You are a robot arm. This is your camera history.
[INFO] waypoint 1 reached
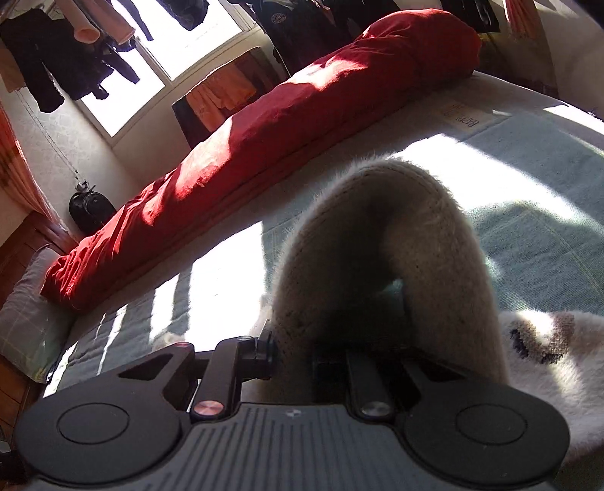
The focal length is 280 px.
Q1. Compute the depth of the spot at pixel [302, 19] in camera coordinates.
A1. Approx. 3.4 ft.

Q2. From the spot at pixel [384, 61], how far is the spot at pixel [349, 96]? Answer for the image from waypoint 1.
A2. Approx. 0.4 ft.

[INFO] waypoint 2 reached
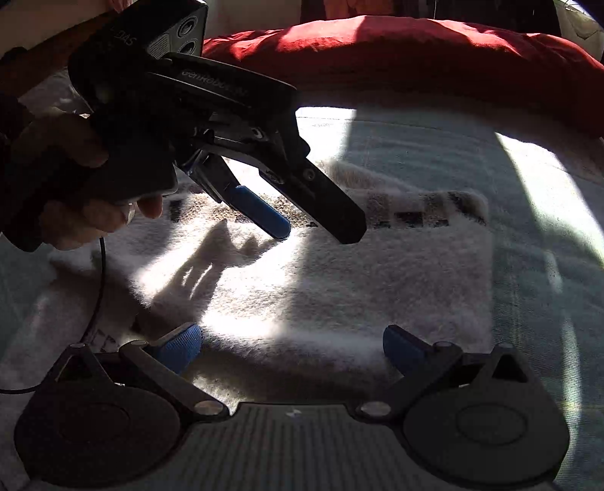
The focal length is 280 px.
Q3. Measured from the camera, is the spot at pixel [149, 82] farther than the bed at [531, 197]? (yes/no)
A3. No.

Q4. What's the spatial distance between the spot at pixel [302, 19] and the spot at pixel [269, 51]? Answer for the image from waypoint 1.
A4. Approx. 1.9 ft.

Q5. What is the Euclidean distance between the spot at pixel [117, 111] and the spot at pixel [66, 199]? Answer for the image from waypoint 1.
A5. Approx. 3.2 ft.

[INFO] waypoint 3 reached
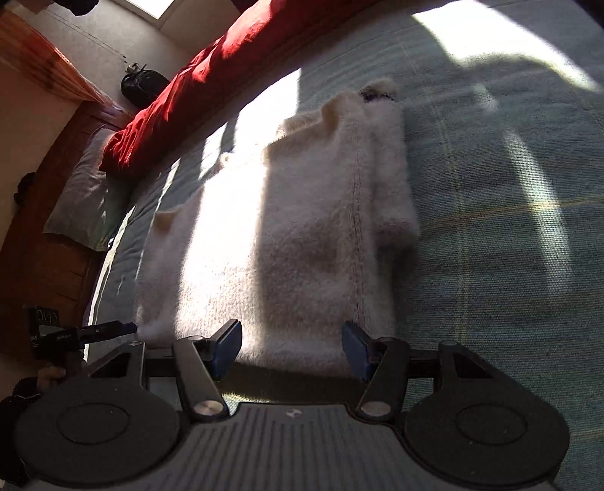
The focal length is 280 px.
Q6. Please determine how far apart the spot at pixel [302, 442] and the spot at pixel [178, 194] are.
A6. Approx. 2.0 ft.

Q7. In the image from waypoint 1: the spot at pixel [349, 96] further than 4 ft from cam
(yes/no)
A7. No.

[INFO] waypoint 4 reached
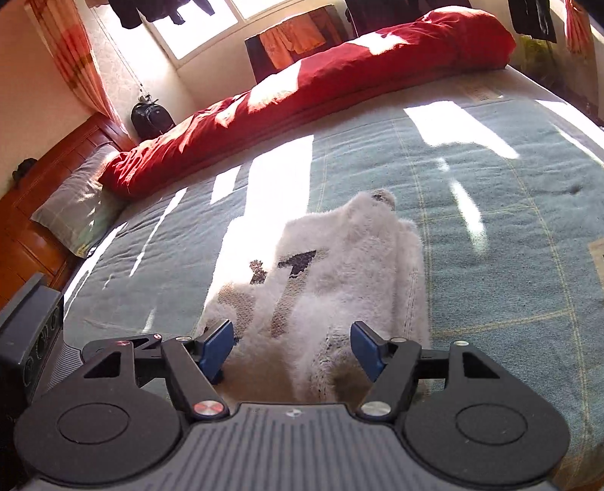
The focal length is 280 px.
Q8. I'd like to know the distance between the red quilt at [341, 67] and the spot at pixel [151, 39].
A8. Approx. 8.0 ft.

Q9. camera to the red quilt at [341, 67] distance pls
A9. Approx. 2.3 ft.

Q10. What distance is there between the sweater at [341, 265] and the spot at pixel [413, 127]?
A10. Approx. 1.4 ft.

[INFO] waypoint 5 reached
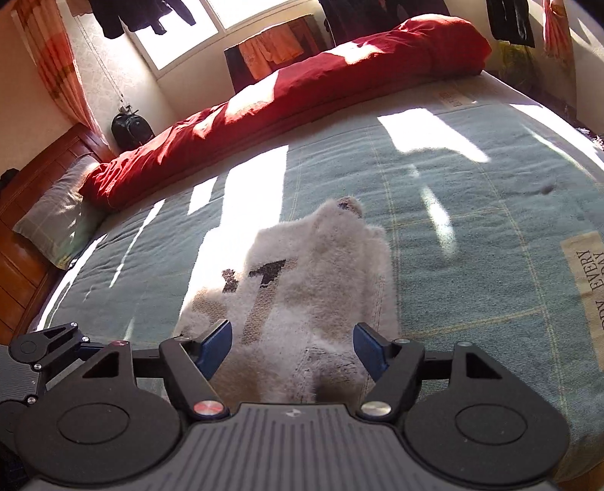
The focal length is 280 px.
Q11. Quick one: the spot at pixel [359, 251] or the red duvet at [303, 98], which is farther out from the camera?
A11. The red duvet at [303, 98].

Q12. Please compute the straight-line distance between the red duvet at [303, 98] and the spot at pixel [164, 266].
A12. Approx. 1.9 ft.

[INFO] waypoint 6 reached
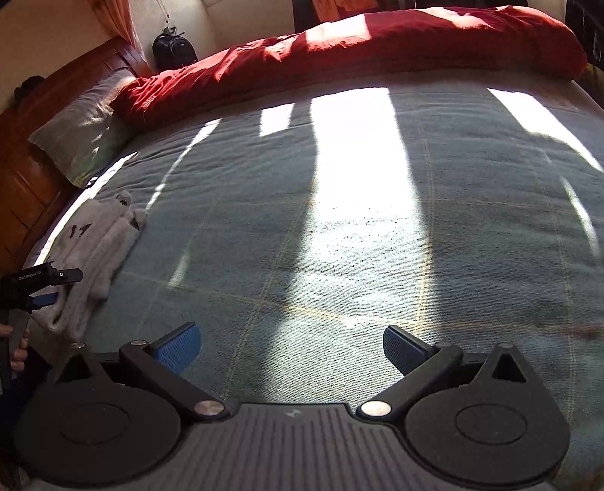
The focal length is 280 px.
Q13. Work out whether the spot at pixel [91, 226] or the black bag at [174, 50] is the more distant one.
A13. The black bag at [174, 50].

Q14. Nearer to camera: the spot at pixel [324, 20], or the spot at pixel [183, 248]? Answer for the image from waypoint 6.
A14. The spot at pixel [183, 248].

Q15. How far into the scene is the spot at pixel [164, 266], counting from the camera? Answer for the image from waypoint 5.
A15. Approx. 1.8 ft.

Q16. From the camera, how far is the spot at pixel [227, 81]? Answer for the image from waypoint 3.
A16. Approx. 2.2 ft.

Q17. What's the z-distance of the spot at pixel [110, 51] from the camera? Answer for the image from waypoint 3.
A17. Approx. 4.1 ft.

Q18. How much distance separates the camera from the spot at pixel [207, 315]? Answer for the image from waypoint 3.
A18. Approx. 0.7 ft.

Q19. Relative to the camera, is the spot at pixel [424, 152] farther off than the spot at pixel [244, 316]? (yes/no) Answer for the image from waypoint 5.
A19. Yes.

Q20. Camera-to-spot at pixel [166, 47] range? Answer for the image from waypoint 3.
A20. Approx. 5.4 ft.

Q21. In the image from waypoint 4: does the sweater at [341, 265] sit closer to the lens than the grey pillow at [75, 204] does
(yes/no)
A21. Yes.

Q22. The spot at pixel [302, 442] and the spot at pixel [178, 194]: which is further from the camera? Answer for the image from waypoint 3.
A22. The spot at pixel [178, 194].

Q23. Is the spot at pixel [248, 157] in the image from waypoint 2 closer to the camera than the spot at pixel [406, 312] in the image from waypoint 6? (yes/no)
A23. Yes.

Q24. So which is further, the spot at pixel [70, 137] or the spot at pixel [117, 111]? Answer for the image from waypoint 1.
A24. The spot at pixel [117, 111].

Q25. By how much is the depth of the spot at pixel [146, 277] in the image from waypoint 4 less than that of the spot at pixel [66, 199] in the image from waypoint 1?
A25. 2.8 ft.

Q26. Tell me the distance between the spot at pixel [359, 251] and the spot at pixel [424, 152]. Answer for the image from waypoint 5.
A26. Approx. 1.0 ft.

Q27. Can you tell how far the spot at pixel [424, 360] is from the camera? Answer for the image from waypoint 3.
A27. Approx. 0.3 ft.

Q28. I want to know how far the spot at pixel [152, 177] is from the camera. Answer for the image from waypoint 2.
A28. Approx. 0.4 ft.

